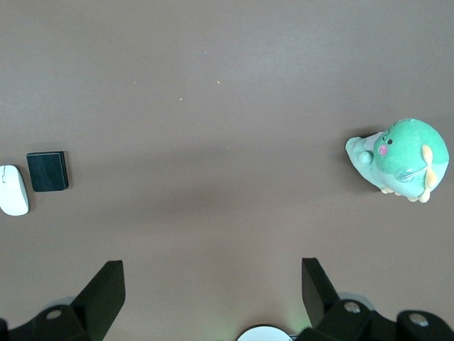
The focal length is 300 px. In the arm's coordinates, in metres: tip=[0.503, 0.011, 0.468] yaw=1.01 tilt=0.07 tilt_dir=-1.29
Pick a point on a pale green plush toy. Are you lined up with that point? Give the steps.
Pale green plush toy: at (404, 159)
Going straight down, the gripper lands at: (236, 144)
Offset right in the picture ≈ 0.257 m
Offset up in the picture ≈ -0.001 m
Picture right, in the arm's axes = (cos(yaw), sin(yaw)) = (cos(1.01), sin(1.01)) = (0.532, 0.847)
Picture up, in the arm's axes = (-sin(yaw), cos(yaw)) = (-0.847, 0.532)
Move = offset right × picture right + offset up × picture up = 0.257 × (0.532, 0.847) + (-0.001) × (-0.847, 0.532) = (0.138, 0.217) m
New position = tip + move = (0.503, 0.011) + (0.138, 0.217) = (0.641, 0.228) m
Distance to move = √(0.138² + 0.217²) = 0.257 m
Lined up (within 0.02 m)? 0.257 ≥ 0.02, so no
